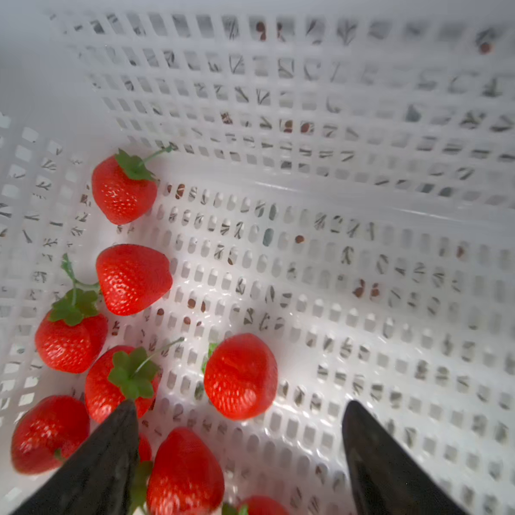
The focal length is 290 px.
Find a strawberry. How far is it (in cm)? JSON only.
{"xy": [242, 369], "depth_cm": 14.5}
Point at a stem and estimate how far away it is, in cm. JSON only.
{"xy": [179, 340], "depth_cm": 18.7}
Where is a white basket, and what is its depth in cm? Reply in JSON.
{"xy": [408, 211], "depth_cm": 16.5}
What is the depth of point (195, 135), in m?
0.166
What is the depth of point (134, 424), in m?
0.082
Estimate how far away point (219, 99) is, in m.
0.131
